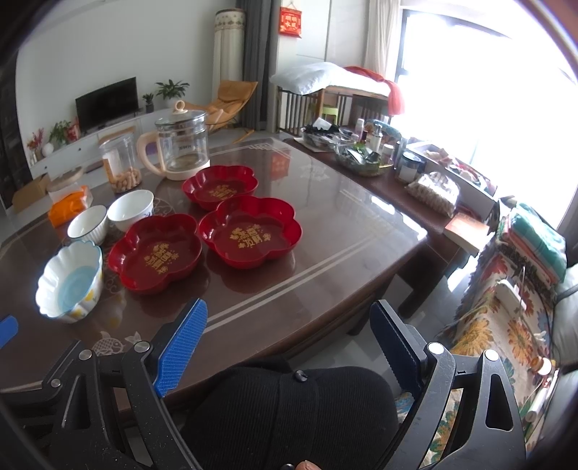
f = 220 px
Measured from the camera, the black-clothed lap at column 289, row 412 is 17.1 cm away.
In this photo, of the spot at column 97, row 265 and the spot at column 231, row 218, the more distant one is the spot at column 231, row 218.
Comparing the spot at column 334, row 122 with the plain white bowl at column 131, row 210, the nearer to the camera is the plain white bowl at column 131, row 210.
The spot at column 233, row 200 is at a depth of 43.9 cm.
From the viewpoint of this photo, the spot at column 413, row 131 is 251.3 cm away.
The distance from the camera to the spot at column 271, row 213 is 45.1 cm.
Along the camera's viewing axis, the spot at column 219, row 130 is 248.5 cm out.
